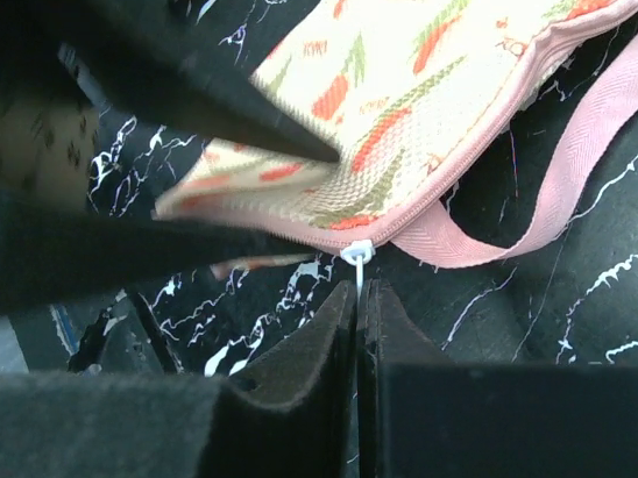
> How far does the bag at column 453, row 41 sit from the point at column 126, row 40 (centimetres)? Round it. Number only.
12
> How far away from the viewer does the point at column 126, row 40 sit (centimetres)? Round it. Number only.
12
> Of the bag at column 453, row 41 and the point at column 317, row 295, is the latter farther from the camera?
Yes.
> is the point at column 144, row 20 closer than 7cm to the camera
No.
